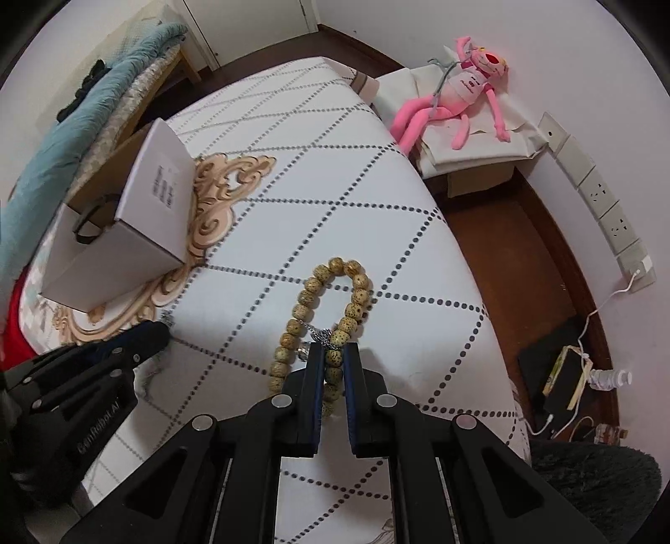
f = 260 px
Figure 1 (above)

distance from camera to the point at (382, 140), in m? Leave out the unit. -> 0.177
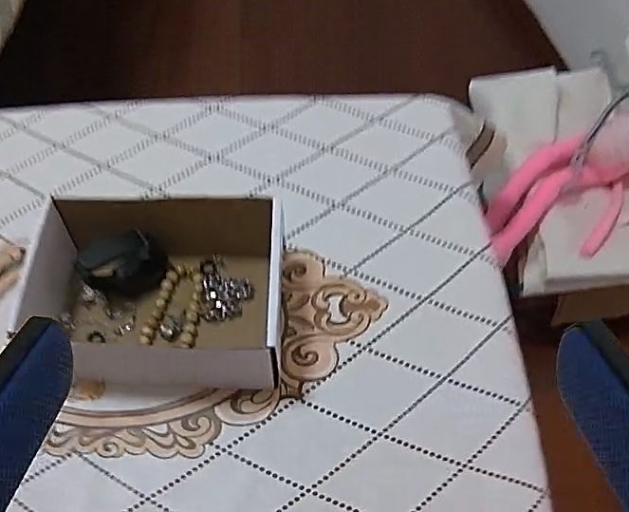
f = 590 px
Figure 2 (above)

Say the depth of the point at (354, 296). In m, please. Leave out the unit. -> 0.449
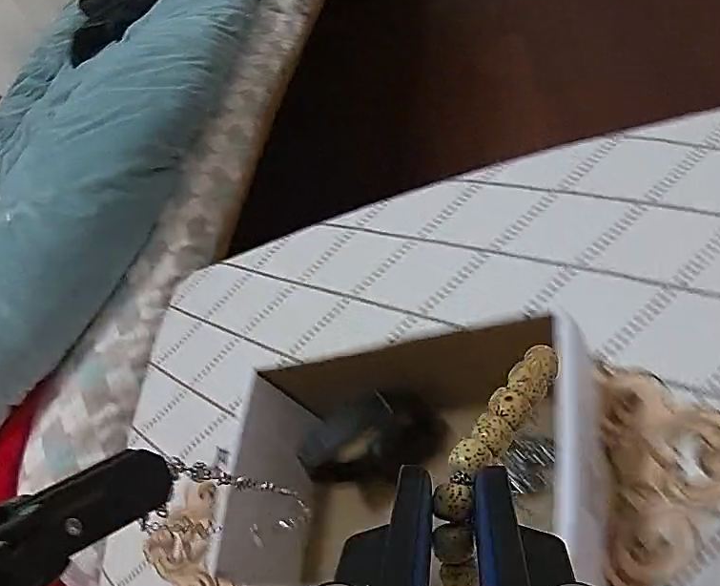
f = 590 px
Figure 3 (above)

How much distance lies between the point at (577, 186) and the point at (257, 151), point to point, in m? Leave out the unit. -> 0.556
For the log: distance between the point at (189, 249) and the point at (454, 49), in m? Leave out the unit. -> 1.074
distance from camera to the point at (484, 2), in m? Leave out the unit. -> 1.518
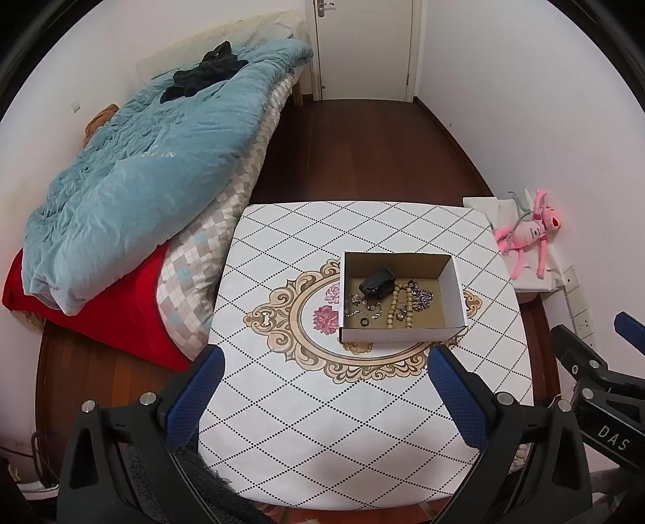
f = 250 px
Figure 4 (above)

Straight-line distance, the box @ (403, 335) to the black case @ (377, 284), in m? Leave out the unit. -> 0.081
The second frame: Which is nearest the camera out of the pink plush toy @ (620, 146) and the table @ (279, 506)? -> table
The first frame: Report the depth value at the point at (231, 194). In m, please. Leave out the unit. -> 0.187
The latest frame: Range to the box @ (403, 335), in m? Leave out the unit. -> 0.321
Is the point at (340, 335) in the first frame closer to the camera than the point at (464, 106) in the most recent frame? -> yes
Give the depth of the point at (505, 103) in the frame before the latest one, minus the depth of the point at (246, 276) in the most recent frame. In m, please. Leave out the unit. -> 0.756
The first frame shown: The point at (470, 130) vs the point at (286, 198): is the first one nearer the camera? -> no
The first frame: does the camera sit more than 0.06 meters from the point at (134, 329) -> yes
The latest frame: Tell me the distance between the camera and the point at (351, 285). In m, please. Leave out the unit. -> 0.407
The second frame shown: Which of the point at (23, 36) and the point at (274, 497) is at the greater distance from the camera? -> point at (23, 36)
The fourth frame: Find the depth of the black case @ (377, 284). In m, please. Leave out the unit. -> 0.348
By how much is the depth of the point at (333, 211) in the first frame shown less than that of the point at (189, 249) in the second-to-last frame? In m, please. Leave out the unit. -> 0.482
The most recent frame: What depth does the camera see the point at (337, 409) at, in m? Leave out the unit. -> 0.311
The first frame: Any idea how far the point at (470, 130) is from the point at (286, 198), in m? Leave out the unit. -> 0.567
